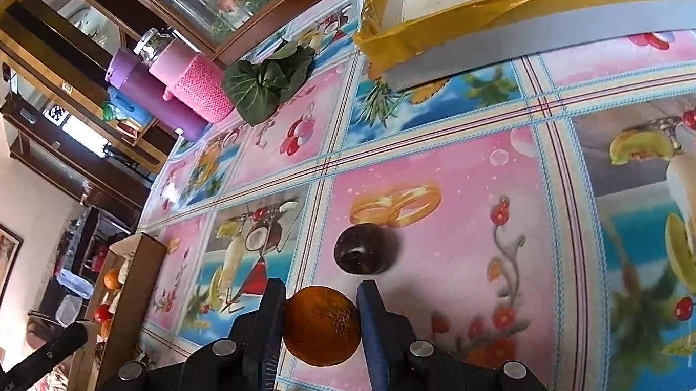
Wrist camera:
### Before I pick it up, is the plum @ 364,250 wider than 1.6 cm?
Yes.

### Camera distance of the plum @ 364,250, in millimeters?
139 mm.

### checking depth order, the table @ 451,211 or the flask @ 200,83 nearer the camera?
The table.

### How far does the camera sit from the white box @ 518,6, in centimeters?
11.5 cm.

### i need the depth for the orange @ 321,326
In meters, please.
0.108 m.

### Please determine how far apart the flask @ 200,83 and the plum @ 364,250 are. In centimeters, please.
39.9 cm.

